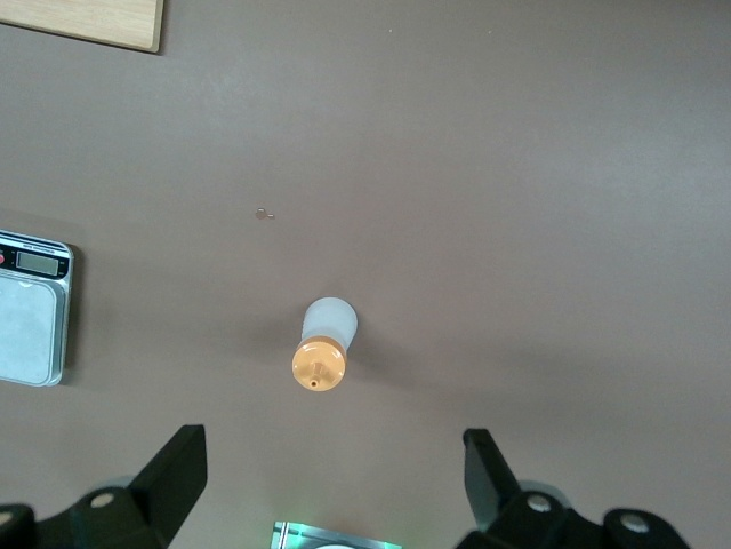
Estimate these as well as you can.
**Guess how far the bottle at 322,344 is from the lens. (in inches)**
17.3

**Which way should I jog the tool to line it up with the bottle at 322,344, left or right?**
left

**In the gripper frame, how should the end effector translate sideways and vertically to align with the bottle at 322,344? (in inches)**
1.3 left and 1.6 down

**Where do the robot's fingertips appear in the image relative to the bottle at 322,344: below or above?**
below

